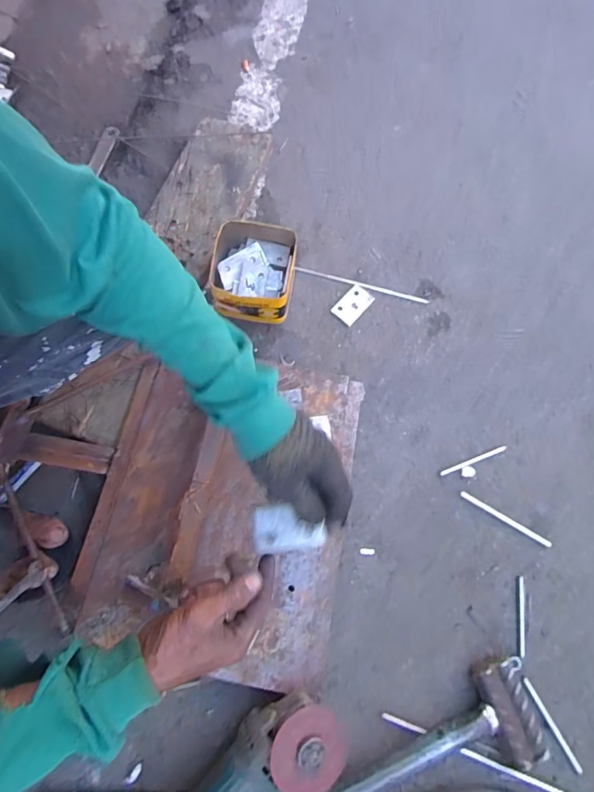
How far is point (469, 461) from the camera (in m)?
0.619
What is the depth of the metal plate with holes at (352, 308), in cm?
70.8
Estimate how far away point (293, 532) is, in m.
0.423
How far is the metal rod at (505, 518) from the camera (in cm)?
59.5
